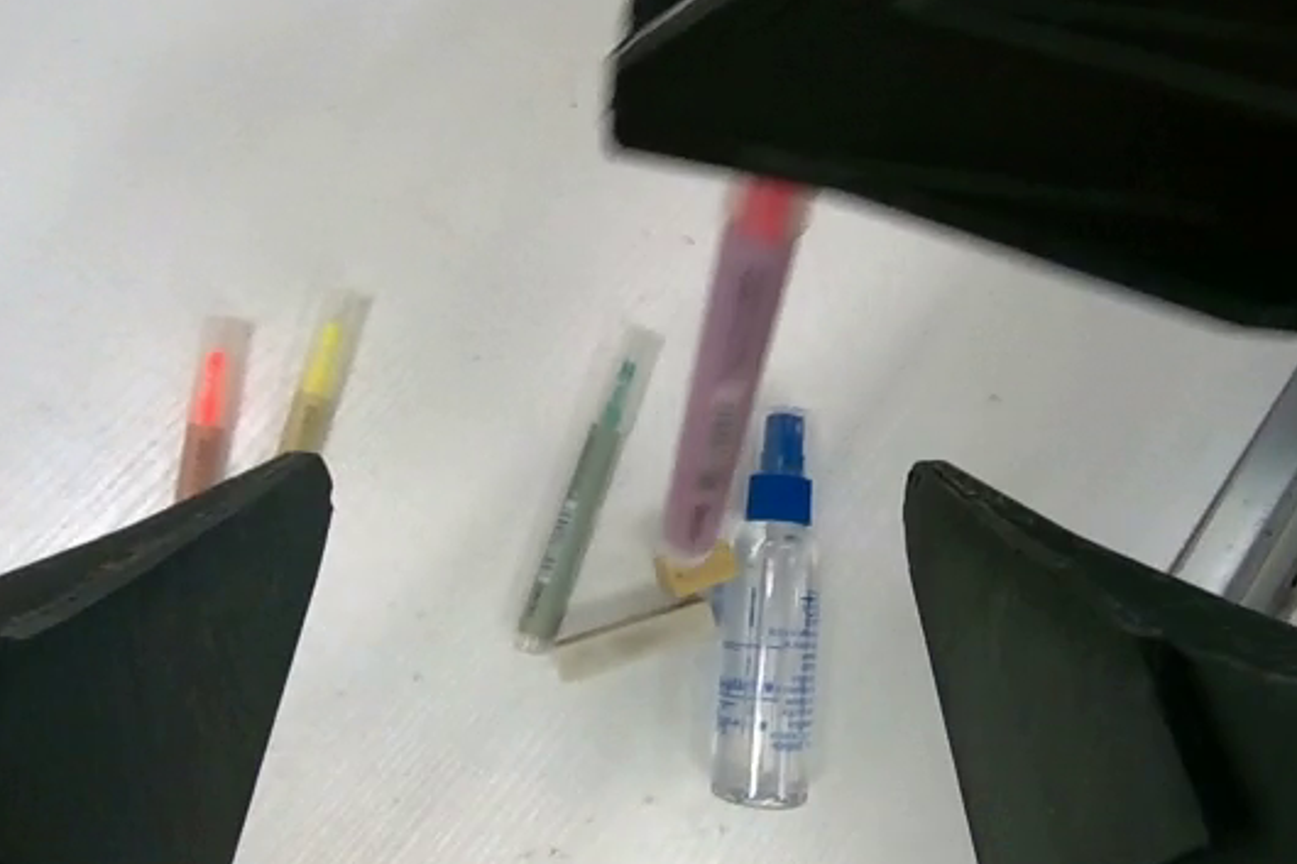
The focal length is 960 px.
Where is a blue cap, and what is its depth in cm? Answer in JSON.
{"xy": [779, 488], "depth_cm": 32.4}
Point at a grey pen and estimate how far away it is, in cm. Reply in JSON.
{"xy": [571, 534], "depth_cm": 32.9}
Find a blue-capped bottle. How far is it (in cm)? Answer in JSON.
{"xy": [772, 598], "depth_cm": 31.6}
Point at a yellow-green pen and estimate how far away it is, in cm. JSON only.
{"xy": [338, 329], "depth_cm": 33.6}
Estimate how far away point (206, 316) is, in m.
0.333
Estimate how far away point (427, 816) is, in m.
0.312
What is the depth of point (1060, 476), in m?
0.362
